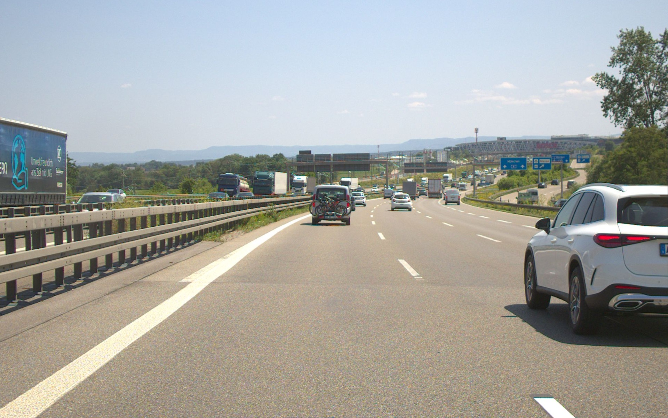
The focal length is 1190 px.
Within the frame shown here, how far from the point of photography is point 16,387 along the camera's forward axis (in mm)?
9203

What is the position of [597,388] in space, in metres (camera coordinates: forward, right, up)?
(9.36, 2.09, -1.43)

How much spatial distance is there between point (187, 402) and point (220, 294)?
8724 millimetres

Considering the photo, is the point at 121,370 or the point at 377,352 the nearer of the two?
the point at 121,370

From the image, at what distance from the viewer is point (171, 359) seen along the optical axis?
10635 mm

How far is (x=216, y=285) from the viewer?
1872 centimetres

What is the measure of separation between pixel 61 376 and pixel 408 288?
961 cm

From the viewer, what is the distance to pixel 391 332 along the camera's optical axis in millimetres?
12794

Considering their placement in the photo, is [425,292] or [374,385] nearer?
[374,385]

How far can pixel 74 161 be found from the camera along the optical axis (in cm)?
5257

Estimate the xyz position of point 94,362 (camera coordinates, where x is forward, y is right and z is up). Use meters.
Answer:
(10.47, -2.08, -1.38)

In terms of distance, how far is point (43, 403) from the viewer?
842cm

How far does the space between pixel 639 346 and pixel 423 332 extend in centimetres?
257

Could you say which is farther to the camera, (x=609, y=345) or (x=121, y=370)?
(x=609, y=345)

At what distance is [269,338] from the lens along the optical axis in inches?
481

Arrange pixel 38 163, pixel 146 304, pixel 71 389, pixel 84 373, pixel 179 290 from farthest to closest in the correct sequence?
pixel 38 163, pixel 179 290, pixel 146 304, pixel 84 373, pixel 71 389

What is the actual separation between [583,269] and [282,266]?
11.5 metres

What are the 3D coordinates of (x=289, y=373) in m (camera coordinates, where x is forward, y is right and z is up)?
(9.95, -0.35, -1.39)

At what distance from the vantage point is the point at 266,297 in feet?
55.1

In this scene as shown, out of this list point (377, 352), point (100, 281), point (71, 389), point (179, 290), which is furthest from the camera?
point (100, 281)

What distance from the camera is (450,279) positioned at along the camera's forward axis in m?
20.8

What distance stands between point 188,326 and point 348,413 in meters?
5.59

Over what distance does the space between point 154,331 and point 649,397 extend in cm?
567
